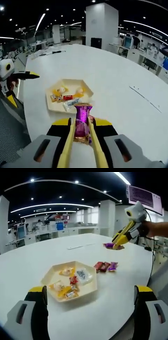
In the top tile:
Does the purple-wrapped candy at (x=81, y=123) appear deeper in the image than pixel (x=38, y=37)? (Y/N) N
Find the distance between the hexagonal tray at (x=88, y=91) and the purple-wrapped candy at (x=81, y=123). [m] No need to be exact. 0.23 meters
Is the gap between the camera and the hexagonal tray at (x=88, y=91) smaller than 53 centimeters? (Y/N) Y
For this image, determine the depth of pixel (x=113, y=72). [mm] 543 millimeters
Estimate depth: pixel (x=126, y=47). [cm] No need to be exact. 187 centimeters
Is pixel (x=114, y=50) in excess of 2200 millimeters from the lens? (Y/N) Y
